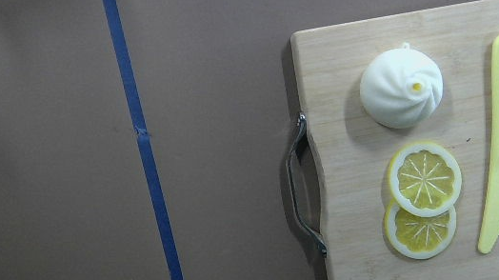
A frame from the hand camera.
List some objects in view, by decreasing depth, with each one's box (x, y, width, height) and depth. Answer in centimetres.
1. lemon slice: [384, 201, 72, 58]; 35.4 cm
2. lemon slice: [389, 142, 73, 75]; 34.8 cm
3. white dumpling: [360, 44, 83, 85]; 31.1 cm

